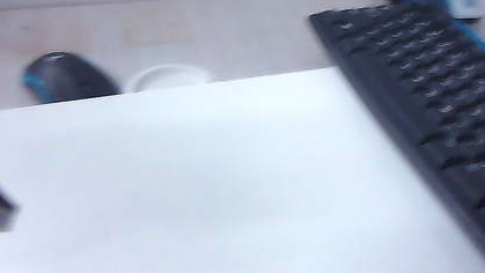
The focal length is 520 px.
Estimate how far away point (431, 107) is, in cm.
38.1
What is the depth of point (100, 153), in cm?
35.3
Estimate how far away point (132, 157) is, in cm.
35.1
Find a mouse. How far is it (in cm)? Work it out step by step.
Location: (60, 76)
Edge pixels: (23, 81), (101, 71)
Apparent size = √((101 − 23)² + (81 − 71)²) = 79 px
Real size ≈ 6.6 cm
Distance = focal length × real size ÷ apparent size = 520 × 6.6 ÷ 79 = 43.4 cm
